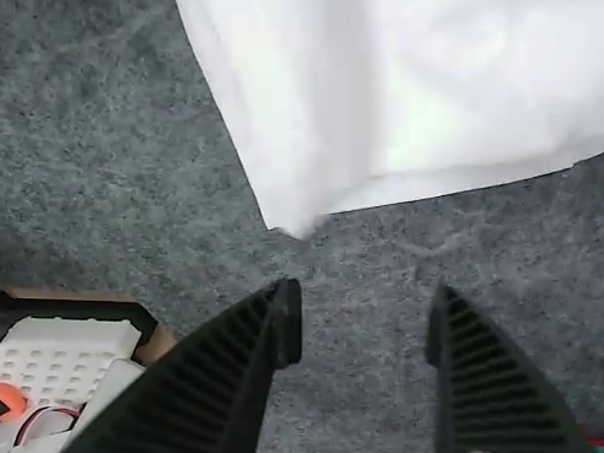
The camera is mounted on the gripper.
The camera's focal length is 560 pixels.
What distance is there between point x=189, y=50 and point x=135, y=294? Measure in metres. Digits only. 0.110
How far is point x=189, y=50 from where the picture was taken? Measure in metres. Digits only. 0.179
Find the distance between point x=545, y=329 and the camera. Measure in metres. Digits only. 0.225
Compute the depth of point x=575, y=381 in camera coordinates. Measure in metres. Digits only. 0.239
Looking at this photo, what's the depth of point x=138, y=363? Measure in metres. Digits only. 0.262
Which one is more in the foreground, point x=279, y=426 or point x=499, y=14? point x=499, y=14
